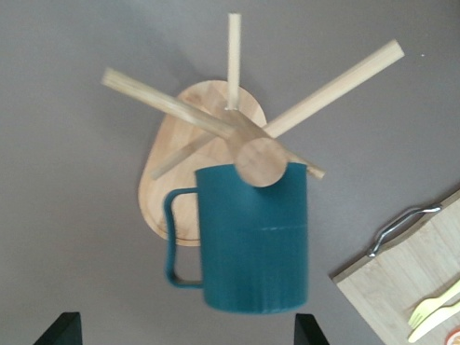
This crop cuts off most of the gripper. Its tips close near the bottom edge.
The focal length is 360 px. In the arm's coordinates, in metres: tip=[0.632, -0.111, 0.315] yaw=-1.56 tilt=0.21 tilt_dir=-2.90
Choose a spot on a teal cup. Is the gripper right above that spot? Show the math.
Teal cup: at (251, 227)
Going straight down, the gripper lands at: (190, 176)
Gap right in the image: about 0.040 m
Gap up in the image: about 0.025 m (measured in the arm's xy plane; from this camera angle, the point appears below the landing spot)
Image right, in the arm's axes = (cos(yaw), sin(yaw)) = (cos(-1.56), sin(-1.56)) = (0.011, -1.000)
Image up, in the arm's axes = (-sin(yaw), cos(yaw)) = (1.000, 0.011)
Move = gap right * image right + gap up * image up = 0.040 * (0.011, -1.000) + 0.025 * (1.000, 0.011) = (0.025, -0.040) m
Goal = tip + move = (0.632, -0.111) + (0.025, -0.040) = (0.657, -0.151) m
Length of the move = sqrt(0.025^2 + (-0.040)^2) = 0.047 m
Lined up (within 0.02 m)? 0.047 >= 0.02, so no
